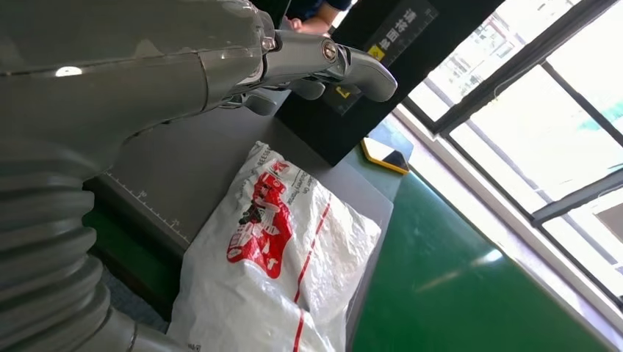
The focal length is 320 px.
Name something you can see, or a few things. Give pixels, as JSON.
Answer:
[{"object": "platform", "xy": [177, 177]}, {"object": "package", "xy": [280, 249]}]

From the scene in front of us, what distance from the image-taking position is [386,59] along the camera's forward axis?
0.454 metres

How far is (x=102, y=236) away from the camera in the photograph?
31.8 cm

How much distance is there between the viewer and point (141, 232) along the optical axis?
0.326 metres
